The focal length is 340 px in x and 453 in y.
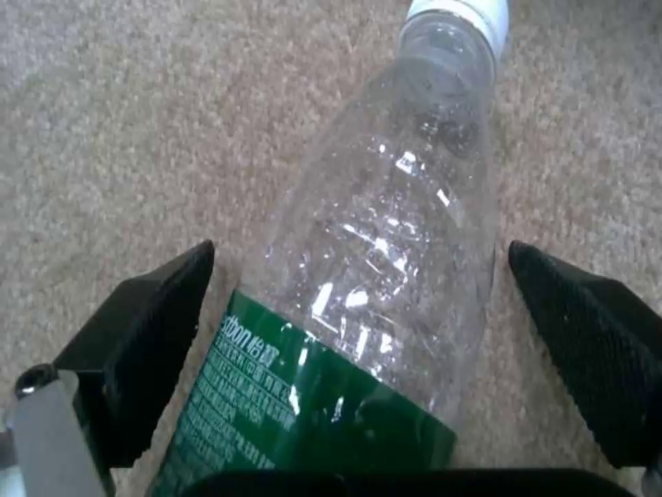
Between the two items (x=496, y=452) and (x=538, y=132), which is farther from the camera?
(x=538, y=132)

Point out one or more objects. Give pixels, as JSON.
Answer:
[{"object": "green label", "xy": [296, 406]}, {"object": "clear bottle", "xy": [386, 249]}]

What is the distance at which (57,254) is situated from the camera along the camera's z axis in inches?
5.06

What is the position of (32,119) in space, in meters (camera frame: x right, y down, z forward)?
(-0.128, -0.041, 0.143)

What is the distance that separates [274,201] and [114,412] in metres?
0.075

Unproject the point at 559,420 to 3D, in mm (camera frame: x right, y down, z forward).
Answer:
(74, 42, 109)

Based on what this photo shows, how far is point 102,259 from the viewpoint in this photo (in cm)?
12.7

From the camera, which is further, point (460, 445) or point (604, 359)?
point (460, 445)

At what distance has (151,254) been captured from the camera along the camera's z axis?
0.127 meters

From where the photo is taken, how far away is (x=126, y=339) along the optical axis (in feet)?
0.243

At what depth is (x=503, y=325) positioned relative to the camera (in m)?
0.116

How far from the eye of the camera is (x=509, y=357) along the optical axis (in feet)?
0.373

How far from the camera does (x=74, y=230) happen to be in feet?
0.428

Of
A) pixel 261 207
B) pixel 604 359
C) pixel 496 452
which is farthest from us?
pixel 261 207

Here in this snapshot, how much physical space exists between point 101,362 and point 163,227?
0.222 feet

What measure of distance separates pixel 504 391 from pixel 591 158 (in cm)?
7.6

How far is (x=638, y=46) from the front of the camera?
138mm
